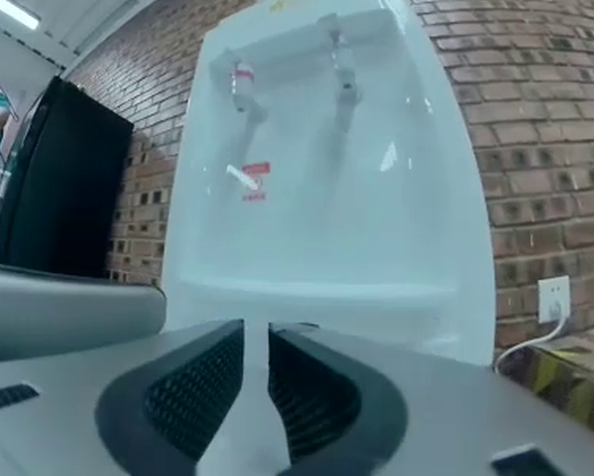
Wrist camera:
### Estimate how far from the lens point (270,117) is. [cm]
25.3cm

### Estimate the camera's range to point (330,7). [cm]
21.3cm

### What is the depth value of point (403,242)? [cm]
19.5cm

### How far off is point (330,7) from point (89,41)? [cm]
349.3cm

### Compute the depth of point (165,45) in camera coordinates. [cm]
89.8cm

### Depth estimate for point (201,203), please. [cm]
24.8cm

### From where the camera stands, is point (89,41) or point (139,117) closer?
point (139,117)

